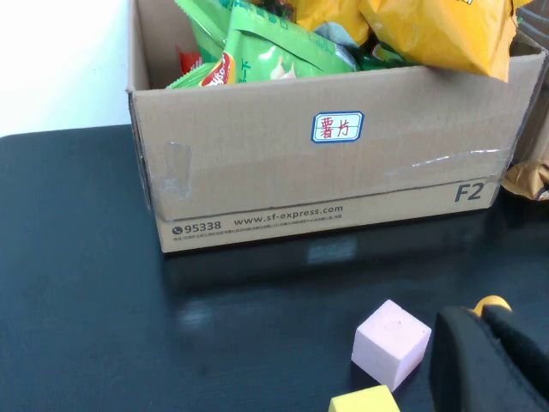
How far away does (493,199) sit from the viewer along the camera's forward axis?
46.1 centimetres

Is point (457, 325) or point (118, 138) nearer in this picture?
point (457, 325)

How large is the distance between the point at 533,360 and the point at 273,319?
287mm

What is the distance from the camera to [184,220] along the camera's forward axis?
1.280 feet

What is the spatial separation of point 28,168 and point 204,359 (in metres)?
0.290

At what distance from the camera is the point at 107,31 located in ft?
1.682

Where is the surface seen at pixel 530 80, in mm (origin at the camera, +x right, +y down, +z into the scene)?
(187, -96, 377)

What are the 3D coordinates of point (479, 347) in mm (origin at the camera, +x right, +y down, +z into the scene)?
(36, 23, 91)

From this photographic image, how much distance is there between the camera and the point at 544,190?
0.458m

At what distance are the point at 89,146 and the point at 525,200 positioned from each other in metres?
0.429

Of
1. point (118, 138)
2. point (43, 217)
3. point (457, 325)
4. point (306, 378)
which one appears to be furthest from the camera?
point (118, 138)

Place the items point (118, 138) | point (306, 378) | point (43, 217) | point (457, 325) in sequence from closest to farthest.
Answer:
point (457, 325)
point (306, 378)
point (43, 217)
point (118, 138)

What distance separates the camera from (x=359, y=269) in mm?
409

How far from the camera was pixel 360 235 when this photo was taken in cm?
43.9

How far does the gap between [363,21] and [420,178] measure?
0.433 feet

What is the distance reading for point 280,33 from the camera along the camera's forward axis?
350 millimetres

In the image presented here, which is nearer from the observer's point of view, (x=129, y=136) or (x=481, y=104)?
(x=481, y=104)

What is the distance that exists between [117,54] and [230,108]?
25.3 centimetres

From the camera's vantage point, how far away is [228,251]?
420 millimetres

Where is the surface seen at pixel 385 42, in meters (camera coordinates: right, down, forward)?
(0.078, -0.117, 0.356)

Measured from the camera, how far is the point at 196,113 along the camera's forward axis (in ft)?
1.085

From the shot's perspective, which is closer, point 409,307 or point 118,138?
point 409,307

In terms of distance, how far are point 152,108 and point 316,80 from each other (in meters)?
0.106
